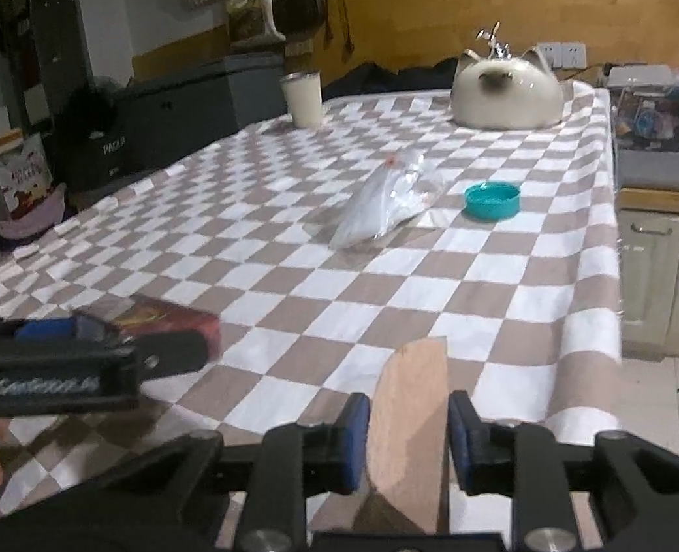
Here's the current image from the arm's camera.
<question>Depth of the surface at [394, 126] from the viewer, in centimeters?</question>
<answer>about 78.1 centimeters</answer>
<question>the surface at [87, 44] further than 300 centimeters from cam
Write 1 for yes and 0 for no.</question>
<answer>0</answer>
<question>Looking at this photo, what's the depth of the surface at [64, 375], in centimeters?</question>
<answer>about 13.5 centimeters</answer>
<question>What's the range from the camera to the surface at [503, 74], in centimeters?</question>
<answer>about 63.7 centimeters</answer>
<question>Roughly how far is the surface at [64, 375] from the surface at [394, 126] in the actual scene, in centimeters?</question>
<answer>about 72.6 centimeters</answer>
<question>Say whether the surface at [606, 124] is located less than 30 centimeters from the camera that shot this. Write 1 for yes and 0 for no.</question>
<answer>0</answer>
